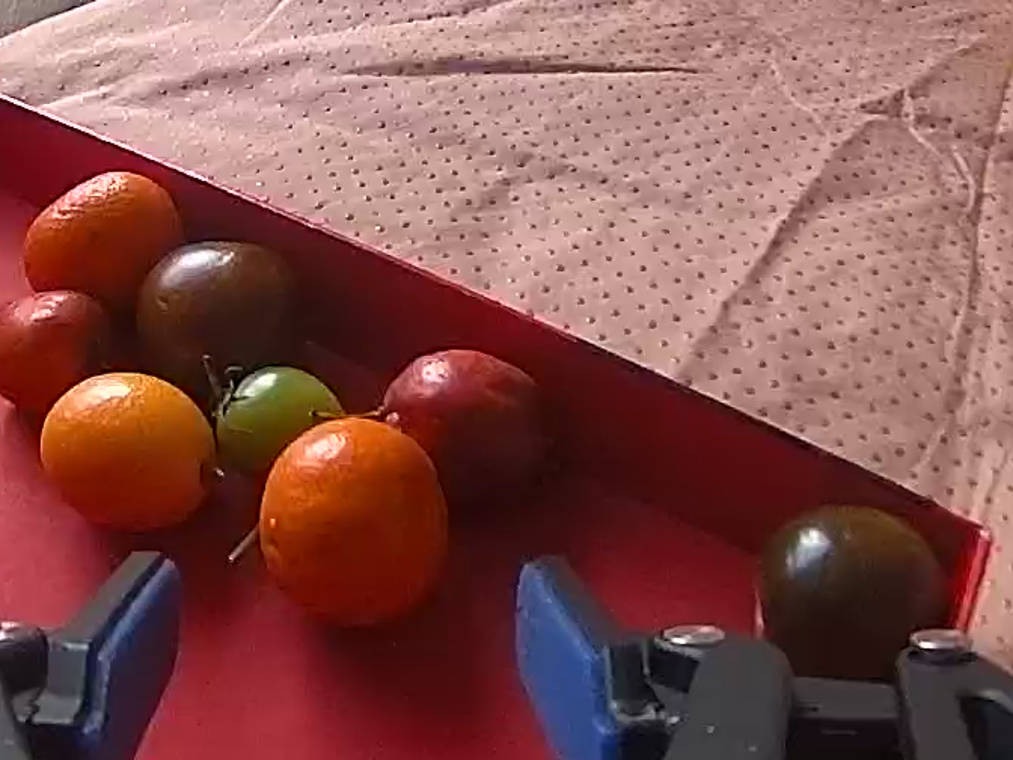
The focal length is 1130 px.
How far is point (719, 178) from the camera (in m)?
0.322
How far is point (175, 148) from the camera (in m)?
0.342
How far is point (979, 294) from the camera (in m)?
0.276
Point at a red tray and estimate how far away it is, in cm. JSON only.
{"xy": [305, 757], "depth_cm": 19.5}
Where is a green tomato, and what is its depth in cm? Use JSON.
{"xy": [272, 403], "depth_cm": 23.2}
